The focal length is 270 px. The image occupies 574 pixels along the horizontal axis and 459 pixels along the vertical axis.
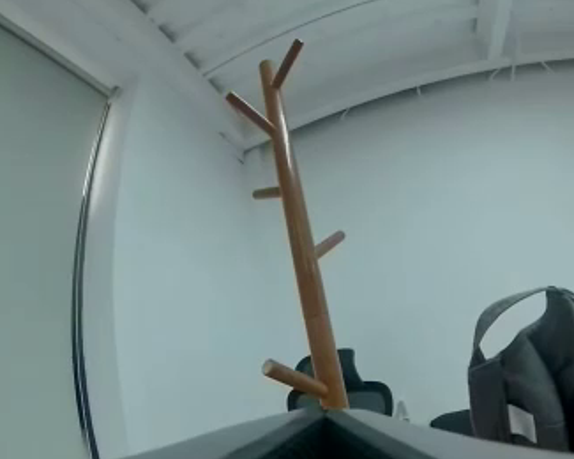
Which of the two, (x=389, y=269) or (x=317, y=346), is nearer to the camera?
(x=317, y=346)

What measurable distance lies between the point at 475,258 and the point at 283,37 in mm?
1786

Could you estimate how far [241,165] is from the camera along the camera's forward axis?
2126 mm

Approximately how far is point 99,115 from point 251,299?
4.400ft

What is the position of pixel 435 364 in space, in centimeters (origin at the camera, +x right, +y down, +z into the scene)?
(81.5, 73.5, 120.7)

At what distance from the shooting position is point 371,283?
1.508 meters

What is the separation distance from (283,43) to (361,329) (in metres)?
1.860

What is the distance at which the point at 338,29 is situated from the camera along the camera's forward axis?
151.8 cm

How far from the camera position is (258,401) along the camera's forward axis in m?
1.259

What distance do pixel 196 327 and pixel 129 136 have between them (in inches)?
35.37

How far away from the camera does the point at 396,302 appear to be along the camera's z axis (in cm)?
141.1

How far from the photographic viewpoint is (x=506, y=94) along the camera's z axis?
149.9 centimetres

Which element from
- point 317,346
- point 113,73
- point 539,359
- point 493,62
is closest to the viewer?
point 539,359

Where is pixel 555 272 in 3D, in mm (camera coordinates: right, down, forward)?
(1521, 191, 1068)

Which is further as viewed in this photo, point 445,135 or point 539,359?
point 445,135

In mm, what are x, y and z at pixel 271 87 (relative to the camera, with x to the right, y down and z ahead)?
(-33, -261, 473)

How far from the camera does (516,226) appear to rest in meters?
1.244

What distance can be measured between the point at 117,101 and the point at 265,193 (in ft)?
4.614

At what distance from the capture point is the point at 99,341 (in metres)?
0.794

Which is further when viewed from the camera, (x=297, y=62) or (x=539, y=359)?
(x=297, y=62)

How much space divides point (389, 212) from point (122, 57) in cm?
174.9

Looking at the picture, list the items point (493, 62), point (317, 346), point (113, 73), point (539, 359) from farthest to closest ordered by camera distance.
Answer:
point (493, 62) > point (113, 73) > point (317, 346) > point (539, 359)

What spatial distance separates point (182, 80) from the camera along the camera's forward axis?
1.527 metres
